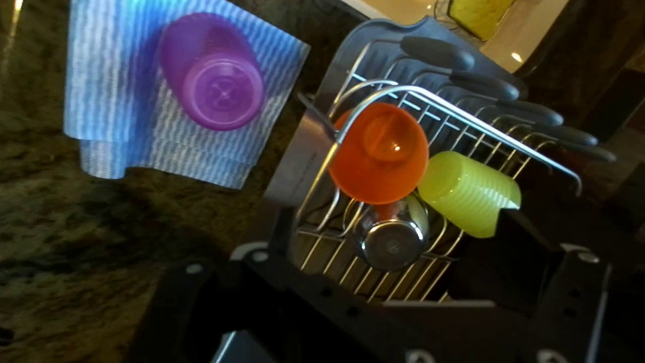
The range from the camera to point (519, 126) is 0.410 m.
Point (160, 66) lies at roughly 0.299 m from the camera.
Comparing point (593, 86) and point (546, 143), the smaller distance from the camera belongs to point (546, 143).
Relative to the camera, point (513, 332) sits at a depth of 0.086 m.
